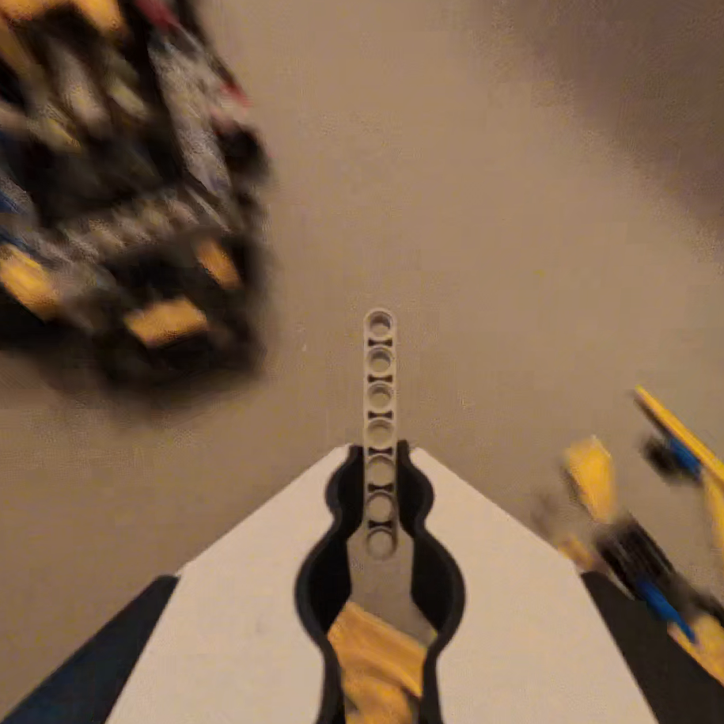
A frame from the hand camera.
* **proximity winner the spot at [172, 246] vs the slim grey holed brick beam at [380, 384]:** The slim grey holed brick beam at [380, 384]
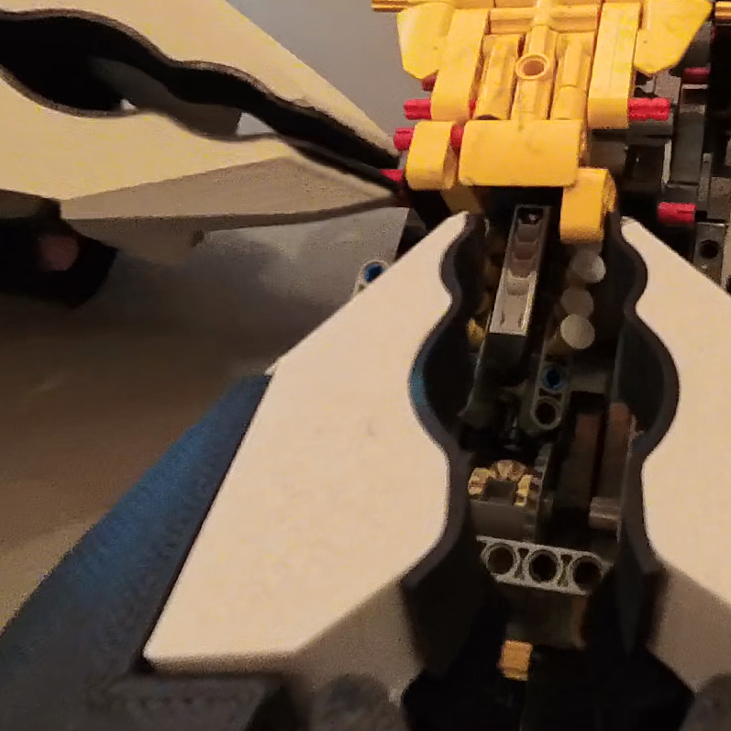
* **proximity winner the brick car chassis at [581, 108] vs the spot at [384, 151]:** The brick car chassis at [581, 108]
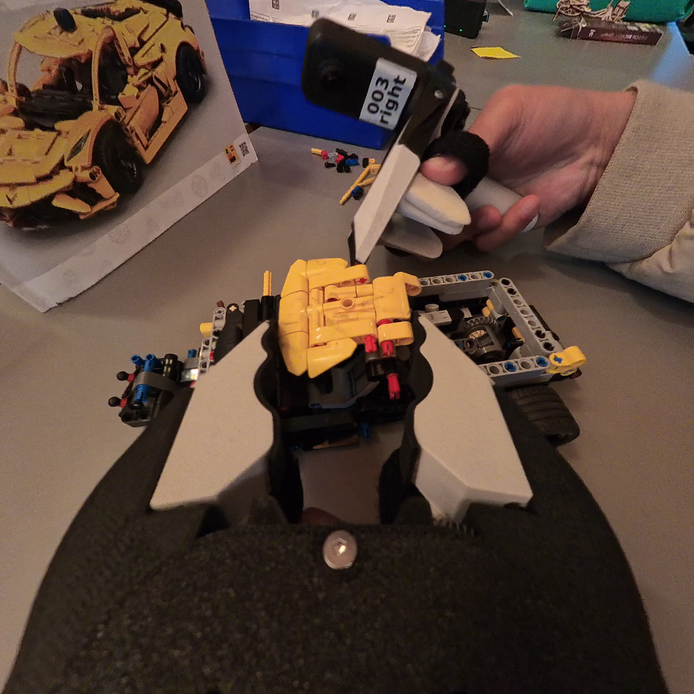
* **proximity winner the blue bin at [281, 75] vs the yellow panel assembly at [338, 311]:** The yellow panel assembly
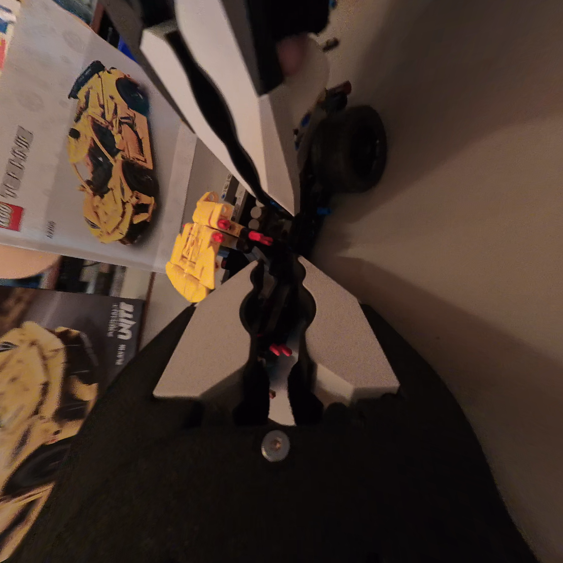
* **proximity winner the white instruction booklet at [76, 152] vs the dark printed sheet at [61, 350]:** The white instruction booklet
